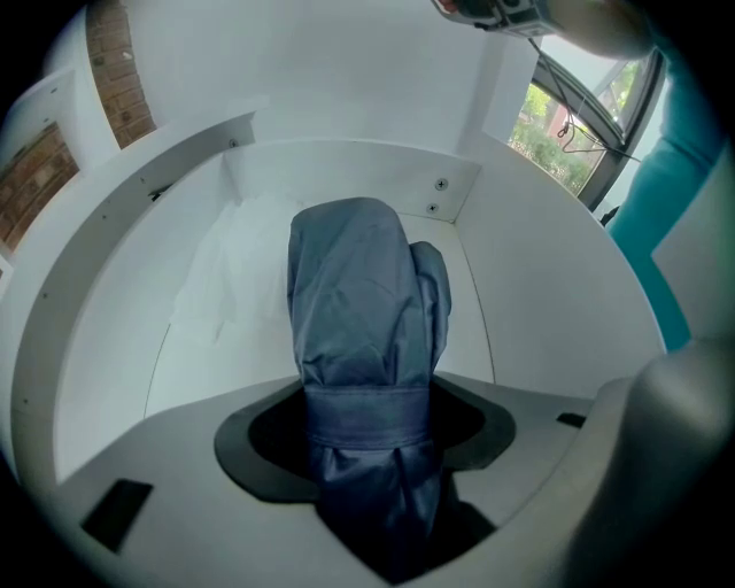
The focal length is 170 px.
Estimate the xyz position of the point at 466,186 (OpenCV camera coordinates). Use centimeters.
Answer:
(10.8, -11.6, 15.6)

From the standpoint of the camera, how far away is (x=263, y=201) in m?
0.175

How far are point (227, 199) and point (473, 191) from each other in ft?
0.924

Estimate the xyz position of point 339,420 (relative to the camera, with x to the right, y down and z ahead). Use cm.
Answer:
(-1.2, 5.4, 6.3)

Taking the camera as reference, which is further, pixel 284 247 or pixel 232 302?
pixel 284 247

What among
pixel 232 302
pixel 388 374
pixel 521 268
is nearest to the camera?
pixel 388 374

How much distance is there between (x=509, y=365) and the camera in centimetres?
10.7

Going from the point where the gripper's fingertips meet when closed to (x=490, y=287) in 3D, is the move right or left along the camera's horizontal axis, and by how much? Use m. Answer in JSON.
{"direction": "right", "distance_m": 0.103}

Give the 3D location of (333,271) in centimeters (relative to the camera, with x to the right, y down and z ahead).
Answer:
(-1.5, -1.0, 7.8)

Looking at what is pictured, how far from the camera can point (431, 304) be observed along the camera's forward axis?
8.4cm

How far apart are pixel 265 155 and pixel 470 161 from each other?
217mm

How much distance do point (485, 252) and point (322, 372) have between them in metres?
0.167

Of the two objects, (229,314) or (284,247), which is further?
(284,247)

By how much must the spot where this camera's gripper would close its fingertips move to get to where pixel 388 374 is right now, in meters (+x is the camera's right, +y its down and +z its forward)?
(0.001, -0.019, -0.042)

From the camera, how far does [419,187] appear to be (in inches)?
6.57

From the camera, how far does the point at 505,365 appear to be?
111mm

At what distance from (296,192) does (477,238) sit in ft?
0.672

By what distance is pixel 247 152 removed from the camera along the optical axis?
0.139 meters

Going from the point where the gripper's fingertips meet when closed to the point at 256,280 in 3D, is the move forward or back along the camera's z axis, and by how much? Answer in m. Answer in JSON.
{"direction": "forward", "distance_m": 0.026}

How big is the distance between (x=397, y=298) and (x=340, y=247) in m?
0.036

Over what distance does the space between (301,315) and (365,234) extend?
49mm

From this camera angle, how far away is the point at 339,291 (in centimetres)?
7.5

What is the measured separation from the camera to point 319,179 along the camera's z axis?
169 mm

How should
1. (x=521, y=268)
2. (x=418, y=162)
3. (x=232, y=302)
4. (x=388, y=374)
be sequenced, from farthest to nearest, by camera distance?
1. (x=418, y=162)
2. (x=232, y=302)
3. (x=521, y=268)
4. (x=388, y=374)

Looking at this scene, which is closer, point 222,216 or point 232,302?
point 232,302

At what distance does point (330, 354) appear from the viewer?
6.8cm

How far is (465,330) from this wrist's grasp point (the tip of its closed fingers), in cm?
8.5
